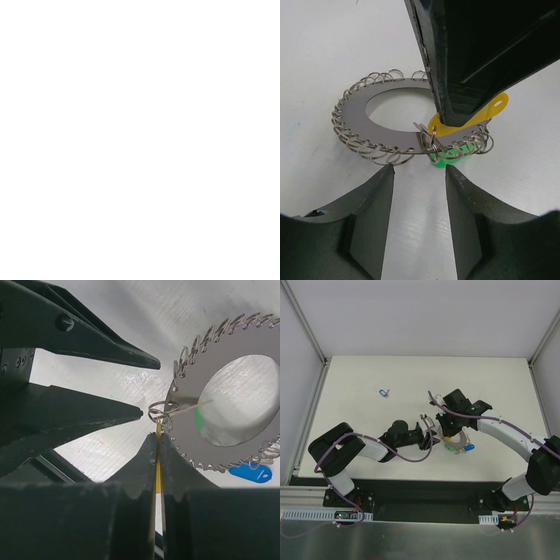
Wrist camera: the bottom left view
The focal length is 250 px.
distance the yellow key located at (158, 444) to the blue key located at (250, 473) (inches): 7.4
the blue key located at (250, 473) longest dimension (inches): 1.9
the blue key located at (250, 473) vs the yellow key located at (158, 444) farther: blue key
